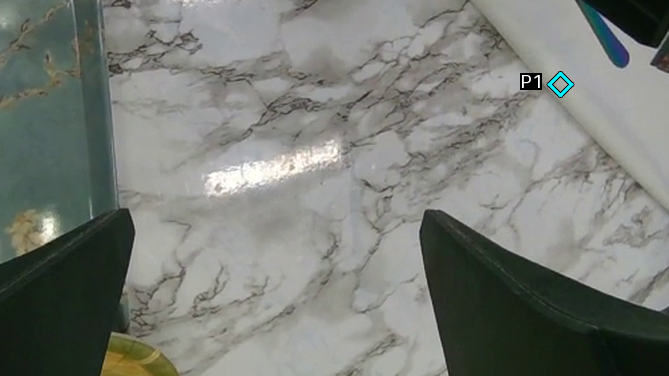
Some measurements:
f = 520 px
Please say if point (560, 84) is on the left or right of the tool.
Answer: right
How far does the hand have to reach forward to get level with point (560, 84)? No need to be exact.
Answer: 22 cm
